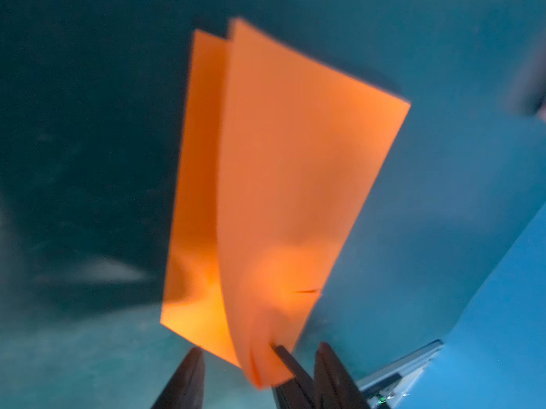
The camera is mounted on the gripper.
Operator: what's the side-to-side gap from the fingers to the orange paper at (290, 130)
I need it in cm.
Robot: 1.3 cm to the right.
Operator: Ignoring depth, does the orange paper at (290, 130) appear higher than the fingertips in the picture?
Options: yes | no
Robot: yes
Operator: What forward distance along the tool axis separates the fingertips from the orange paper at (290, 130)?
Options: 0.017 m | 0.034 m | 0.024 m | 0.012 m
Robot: 0.034 m
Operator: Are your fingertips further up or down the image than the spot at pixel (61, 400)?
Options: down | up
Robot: up
